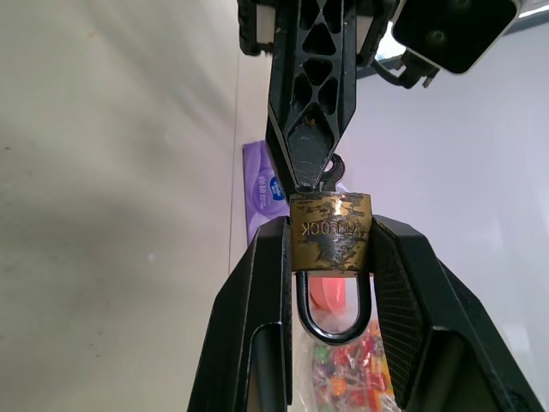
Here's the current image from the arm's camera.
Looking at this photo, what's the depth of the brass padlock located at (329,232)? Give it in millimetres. About 92 millimetres.
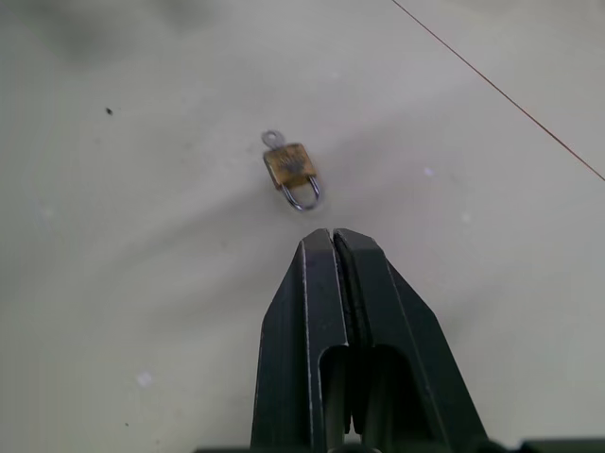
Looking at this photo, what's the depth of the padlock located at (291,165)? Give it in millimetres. About 213 millimetres.
